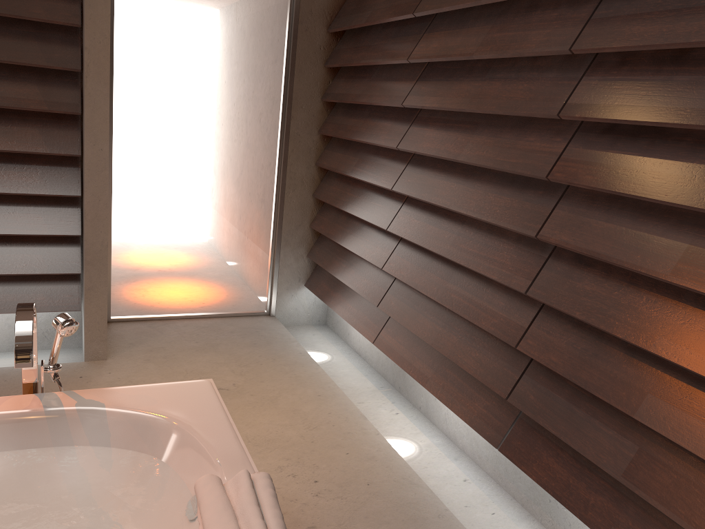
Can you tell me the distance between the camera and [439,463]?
98.5 inches

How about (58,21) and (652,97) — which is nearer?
(652,97)

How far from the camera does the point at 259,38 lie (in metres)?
3.37

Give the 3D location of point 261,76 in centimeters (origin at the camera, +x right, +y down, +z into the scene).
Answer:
(-51, -106, 343)

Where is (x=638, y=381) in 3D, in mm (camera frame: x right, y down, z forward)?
(774, 318, 1652)

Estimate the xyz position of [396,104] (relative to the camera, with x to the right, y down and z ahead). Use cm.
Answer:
(20, -72, 276)

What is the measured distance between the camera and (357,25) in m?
3.12

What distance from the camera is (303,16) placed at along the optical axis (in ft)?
11.2

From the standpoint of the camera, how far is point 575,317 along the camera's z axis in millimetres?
1803

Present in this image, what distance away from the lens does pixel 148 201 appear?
3.35m

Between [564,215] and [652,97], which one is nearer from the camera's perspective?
[652,97]

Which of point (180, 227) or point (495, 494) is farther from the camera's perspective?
point (180, 227)

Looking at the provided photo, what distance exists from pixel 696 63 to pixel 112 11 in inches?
105

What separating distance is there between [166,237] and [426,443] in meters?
1.84

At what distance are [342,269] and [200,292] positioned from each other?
0.89 meters

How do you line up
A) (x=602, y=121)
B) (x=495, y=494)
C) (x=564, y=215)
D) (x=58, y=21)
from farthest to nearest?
1. (x=58, y=21)
2. (x=495, y=494)
3. (x=564, y=215)
4. (x=602, y=121)

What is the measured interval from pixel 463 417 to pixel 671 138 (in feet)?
4.02

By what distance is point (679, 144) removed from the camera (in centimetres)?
158

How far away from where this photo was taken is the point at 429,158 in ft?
8.80

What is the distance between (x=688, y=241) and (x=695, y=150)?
229mm

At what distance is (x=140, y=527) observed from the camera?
1.24 metres

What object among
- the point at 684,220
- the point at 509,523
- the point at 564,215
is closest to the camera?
the point at 684,220

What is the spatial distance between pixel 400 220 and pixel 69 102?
62.7 inches
